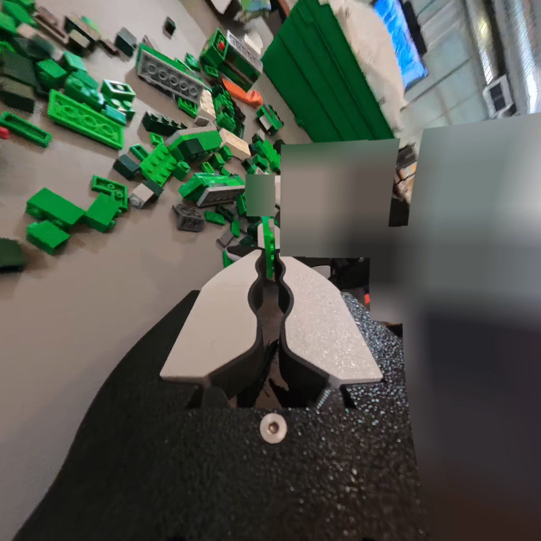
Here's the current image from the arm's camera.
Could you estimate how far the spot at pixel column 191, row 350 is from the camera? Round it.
7 cm.
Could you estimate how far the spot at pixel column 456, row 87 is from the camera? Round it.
459 cm.
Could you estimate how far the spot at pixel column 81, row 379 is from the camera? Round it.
9 cm.
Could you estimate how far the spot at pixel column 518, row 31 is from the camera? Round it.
324 cm.
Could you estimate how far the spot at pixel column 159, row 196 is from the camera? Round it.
15 cm.
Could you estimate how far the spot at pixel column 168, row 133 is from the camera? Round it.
17 cm.
